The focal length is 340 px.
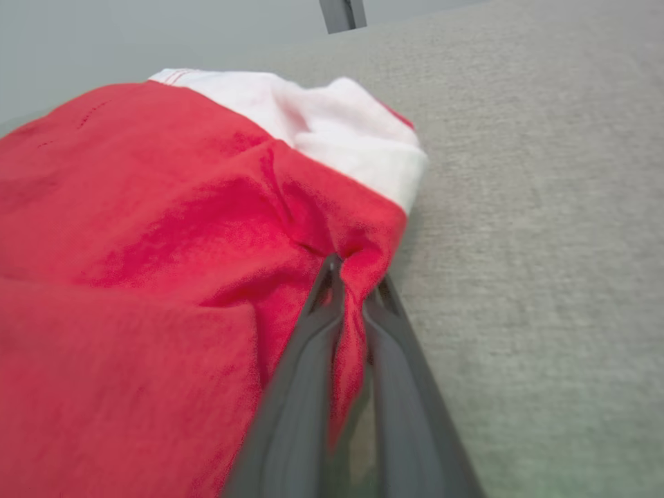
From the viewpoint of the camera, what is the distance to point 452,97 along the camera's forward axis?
0.152 metres

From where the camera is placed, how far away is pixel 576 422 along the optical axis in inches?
2.73

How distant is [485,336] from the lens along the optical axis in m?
0.085

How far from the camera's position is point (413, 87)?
0.166 m

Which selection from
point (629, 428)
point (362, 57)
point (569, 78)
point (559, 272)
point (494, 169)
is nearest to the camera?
point (629, 428)

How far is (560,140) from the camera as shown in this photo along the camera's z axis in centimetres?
11.8

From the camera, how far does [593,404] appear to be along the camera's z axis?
70 millimetres

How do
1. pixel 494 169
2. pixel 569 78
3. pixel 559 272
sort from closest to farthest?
pixel 559 272
pixel 494 169
pixel 569 78

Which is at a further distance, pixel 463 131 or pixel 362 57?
pixel 362 57

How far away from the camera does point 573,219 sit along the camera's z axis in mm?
97

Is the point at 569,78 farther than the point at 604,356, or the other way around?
the point at 569,78

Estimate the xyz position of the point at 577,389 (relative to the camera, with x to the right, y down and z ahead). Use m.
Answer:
(0.056, 0.032, 0.073)

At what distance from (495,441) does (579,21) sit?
0.733ft

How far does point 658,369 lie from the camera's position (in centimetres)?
7.0

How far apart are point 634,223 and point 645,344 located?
38mm

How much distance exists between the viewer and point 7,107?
2.456ft

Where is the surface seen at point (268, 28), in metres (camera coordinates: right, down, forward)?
(-0.103, -0.353, 0.536)

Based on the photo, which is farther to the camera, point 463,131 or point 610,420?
point 463,131

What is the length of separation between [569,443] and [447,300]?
0.042m

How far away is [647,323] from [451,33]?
19.9cm

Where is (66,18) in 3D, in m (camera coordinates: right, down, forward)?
(-0.450, -0.391, 0.570)

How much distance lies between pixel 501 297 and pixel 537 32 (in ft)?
0.569

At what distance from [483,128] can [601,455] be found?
11.5cm
